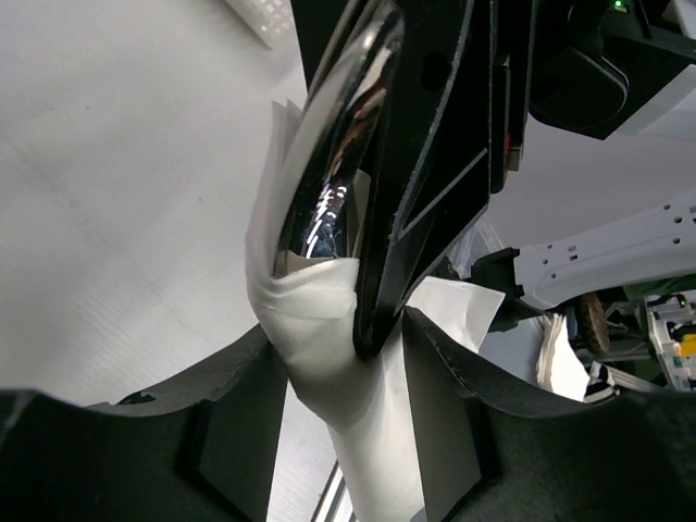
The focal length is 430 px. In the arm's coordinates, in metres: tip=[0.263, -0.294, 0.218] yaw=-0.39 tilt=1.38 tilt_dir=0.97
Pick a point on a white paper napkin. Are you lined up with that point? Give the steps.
White paper napkin: pixel (327, 360)
Going straight down, the gripper lands at: (347, 316)
Offset right in the image: about -0.016 m
Offset up in the image: about -0.019 m
Image right, in the arm's axes = (cos(yaw), sin(yaw)) = (cos(-0.39), sin(-0.39)) = (0.925, -0.380)
Image up, in the arm's axes = (-sin(yaw), cos(yaw)) = (0.380, 0.925)
Move = offset right * image right + offset up * image up = -0.016 * (0.925, -0.380) + (-0.019) * (0.380, 0.925) = (-0.022, -0.011) m
New position = tip + move = (0.263, -0.294) + (-0.022, -0.011) = (0.241, -0.305) m
Length of the move = sqrt((-0.022)^2 + (-0.011)^2) = 0.025 m
Lined up (within 0.02 m)? 0.025 >= 0.02, so no
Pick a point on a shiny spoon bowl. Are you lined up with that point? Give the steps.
Shiny spoon bowl: pixel (332, 163)
Going straight down, the gripper lands at: (347, 316)
Offset right in the image: about -0.038 m
Offset up in the image: about 0.029 m
Image right, in the arm's axes = (cos(yaw), sin(yaw)) = (cos(-0.39), sin(-0.39)) = (0.925, -0.380)
Image up, in the arm's axes = (-sin(yaw), cos(yaw)) = (0.380, 0.925)
Move = offset right * image right + offset up * image up = -0.038 * (0.925, -0.380) + 0.029 * (0.380, 0.925) = (-0.024, 0.041) m
New position = tip + move = (0.263, -0.294) + (-0.024, 0.041) = (0.239, -0.253) m
Length of the move = sqrt((-0.024)^2 + 0.041^2) = 0.048 m
Lined up (within 0.02 m)? 0.048 >= 0.02, so no
